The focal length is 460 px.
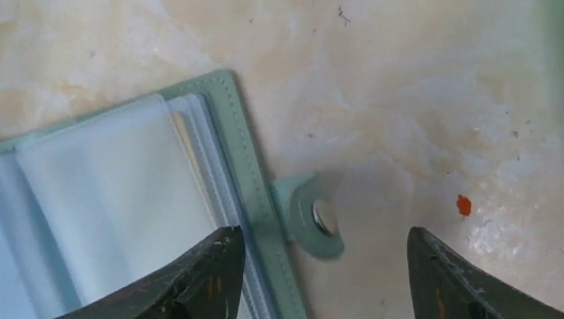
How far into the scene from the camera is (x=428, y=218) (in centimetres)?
15.0

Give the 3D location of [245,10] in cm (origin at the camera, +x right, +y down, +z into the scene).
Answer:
(-1.2, -5.0, 15.7)

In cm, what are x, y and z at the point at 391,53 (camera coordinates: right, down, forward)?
(3.6, -3.4, 14.8)

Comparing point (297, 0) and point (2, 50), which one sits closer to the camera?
point (297, 0)

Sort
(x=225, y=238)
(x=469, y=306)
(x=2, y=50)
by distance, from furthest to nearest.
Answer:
(x=2, y=50) > (x=225, y=238) > (x=469, y=306)

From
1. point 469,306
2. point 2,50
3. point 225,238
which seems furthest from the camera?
point 2,50

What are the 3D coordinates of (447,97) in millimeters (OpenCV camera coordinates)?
(54, -20, 145)

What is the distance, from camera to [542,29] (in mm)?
137

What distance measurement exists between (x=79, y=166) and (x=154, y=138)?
1.05 inches

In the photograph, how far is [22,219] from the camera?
0.17 meters

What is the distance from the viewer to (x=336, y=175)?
15.6cm

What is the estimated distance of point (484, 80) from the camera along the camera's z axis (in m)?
0.14

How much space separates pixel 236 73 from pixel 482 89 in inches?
3.21

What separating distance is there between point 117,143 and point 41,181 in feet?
0.10

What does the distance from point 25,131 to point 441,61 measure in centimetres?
15.0

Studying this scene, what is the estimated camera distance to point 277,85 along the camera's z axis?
0.515ft

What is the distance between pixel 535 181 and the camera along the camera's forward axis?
0.14 m

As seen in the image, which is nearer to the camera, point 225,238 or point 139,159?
point 225,238

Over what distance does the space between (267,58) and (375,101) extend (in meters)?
0.04

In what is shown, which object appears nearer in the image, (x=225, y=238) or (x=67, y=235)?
(x=225, y=238)

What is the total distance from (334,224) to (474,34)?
0.254 feet

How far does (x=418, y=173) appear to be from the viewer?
0.491 feet

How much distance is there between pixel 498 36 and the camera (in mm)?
140
